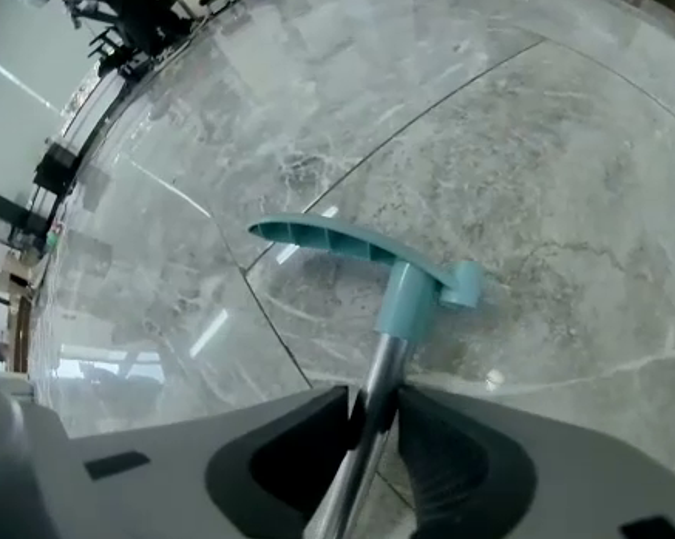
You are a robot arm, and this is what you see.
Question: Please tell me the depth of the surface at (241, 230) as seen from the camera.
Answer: 18.9 centimeters

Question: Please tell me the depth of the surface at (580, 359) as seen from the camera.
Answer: 7.5 centimeters

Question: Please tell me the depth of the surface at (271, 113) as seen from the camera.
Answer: 23.3 centimeters

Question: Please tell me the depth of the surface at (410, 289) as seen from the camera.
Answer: 9.9 centimeters

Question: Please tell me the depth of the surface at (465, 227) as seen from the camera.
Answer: 11.9 centimeters

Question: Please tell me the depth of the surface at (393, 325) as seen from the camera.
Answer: 9.8 centimeters

